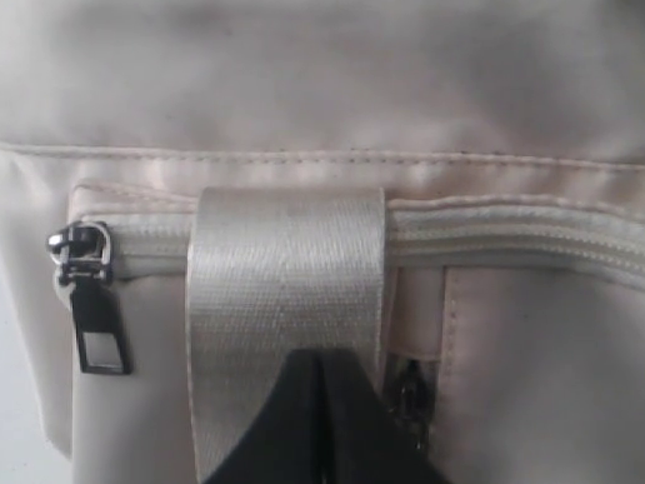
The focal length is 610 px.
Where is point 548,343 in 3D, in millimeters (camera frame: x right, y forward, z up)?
(47, 131, -21)

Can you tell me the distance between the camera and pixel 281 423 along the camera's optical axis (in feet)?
0.291

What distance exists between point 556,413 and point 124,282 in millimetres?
96

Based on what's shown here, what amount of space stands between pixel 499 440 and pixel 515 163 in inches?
2.38

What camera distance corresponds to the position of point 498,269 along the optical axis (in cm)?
12.8

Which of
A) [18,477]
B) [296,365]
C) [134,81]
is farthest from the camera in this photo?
[18,477]

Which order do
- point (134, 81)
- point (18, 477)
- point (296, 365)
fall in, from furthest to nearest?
point (18, 477), point (134, 81), point (296, 365)

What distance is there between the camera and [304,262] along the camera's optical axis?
117mm

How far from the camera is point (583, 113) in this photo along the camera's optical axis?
12.6 cm

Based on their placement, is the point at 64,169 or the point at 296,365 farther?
the point at 64,169

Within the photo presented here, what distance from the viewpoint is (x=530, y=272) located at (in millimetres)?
127

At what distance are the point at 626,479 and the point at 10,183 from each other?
0.154m

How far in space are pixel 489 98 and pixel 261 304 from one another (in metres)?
0.064

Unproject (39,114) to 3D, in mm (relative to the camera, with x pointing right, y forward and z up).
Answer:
(-64, 140, 29)

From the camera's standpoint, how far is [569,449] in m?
0.136

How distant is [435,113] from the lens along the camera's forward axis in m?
0.130

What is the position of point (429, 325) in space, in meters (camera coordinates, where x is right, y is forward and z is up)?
(0.022, 0.130, -0.018)

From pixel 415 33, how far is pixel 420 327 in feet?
0.203

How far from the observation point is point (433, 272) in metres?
0.128

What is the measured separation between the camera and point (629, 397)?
131mm

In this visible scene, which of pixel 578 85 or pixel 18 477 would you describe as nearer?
pixel 578 85
